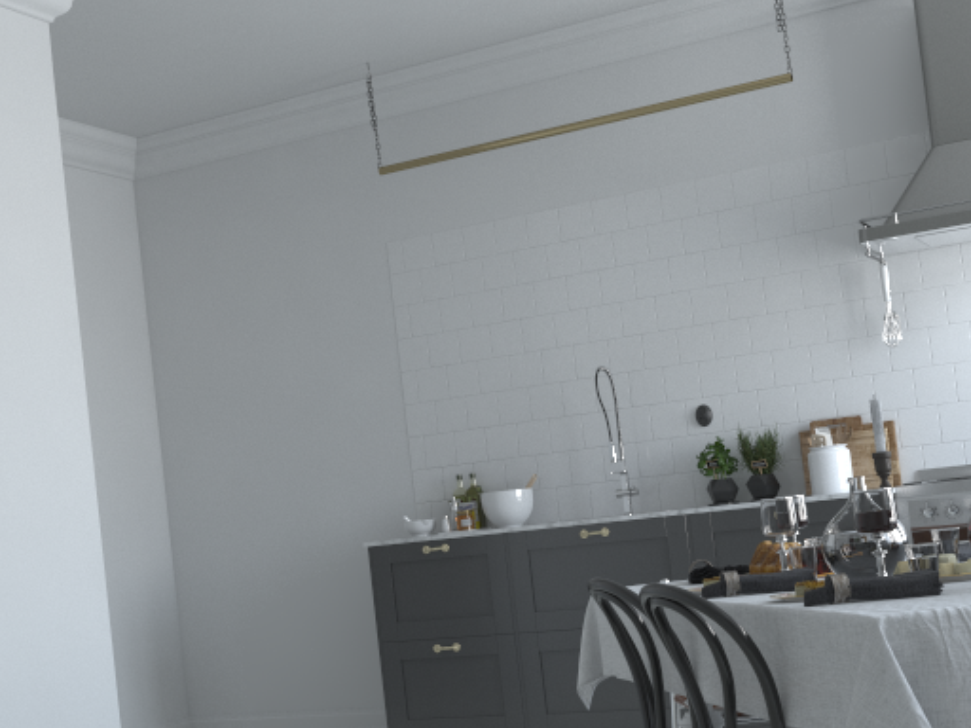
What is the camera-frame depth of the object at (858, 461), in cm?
734.9
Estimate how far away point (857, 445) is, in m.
7.381
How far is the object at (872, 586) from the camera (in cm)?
326.3
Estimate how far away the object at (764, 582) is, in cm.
386.5
